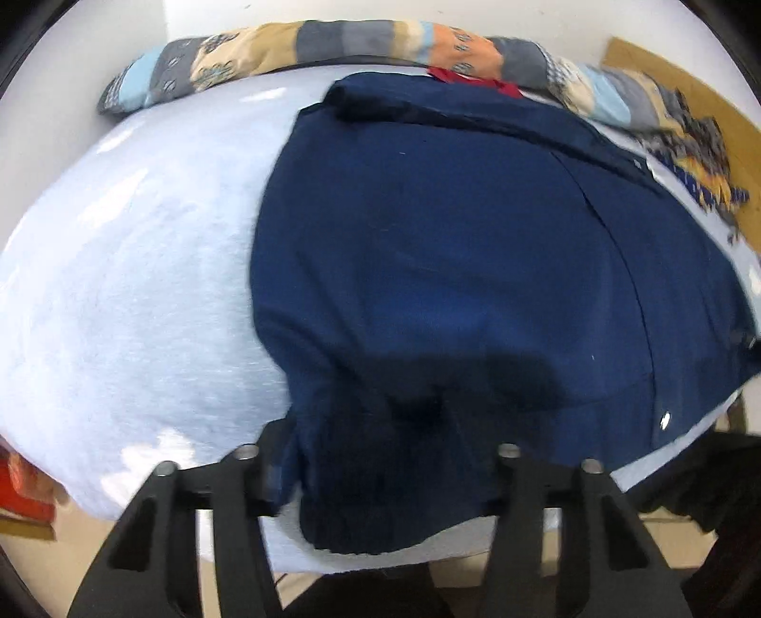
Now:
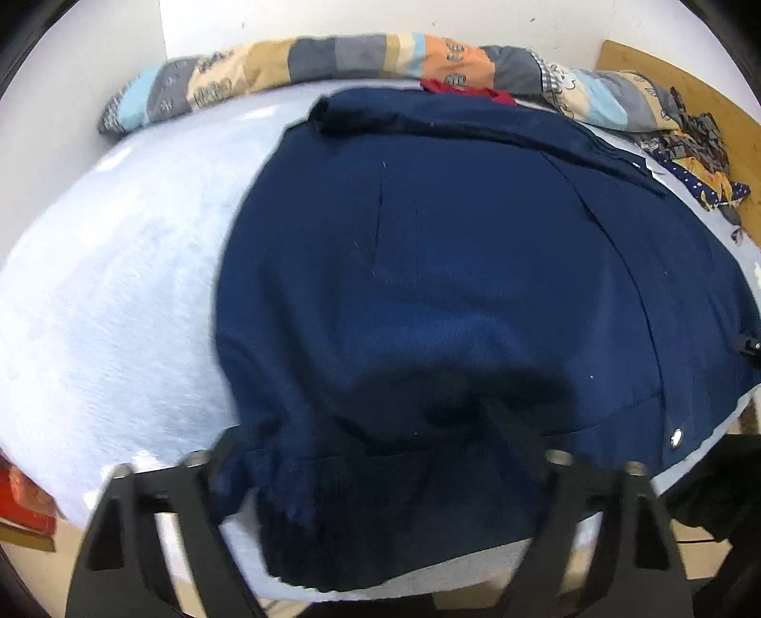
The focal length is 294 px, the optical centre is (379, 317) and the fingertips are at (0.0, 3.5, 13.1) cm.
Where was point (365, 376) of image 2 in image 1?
[399, 351]
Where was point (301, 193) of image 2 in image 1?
[327, 178]
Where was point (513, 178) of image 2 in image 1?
[524, 173]
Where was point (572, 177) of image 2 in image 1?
[575, 172]
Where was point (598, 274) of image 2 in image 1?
[597, 266]
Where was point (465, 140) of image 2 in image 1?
[476, 132]
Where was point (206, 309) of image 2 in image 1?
[237, 286]
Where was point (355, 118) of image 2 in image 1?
[370, 105]
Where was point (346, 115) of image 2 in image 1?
[362, 102]
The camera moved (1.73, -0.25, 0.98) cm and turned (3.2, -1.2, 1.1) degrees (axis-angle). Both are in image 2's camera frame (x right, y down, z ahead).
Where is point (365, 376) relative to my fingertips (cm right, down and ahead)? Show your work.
Match in image 1: (399, 351)
Lens distortion: small
With the camera's turn undone = (399, 351) rotated by (-3.2, 1.2, -1.1) degrees = (406, 367)
Shift in x = 406 - 365 = 41 px
Pixels from centre = 406 - 379 = 27 px
Depth = (focal length * move right - pixels from centre * move ahead) / shift = (294 * 1.73 - 27 * 0.98) / 41 = (508.62 - 26.46) / 41 = 482.16 / 41 = 11.8 cm
Right of the camera = (x - centre x) * depth / focal length = (365 - 379) * 11.8 / 294 = -0.6 cm
Down from the camera = (y - centre y) * depth / focal length = (376 - 317) * 11.8 / 294 = 2.4 cm
Offset = (right, down, depth) - fingertips = (-0.6, 2.4, 11.8) - (0.0, 3.5, 13.1) = (-0.6, -1.1, -1.3) cm
Is that point where the fingertips would close? maybe
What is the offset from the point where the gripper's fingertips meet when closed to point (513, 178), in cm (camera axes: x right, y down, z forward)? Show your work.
Match in image 1: (524, 173)
Lens distortion: too large to triangulate
Estimated depth: about 18.9 cm
Right of the camera: about 10.3 cm
Down from the camera: about -10.7 cm
Offset = (right, down, depth) - fingertips = (10.3, -10.7, 18.9) - (0.0, 3.5, 13.1) = (10.3, -14.2, 5.8) cm
Is that point where the fingertips would close? no
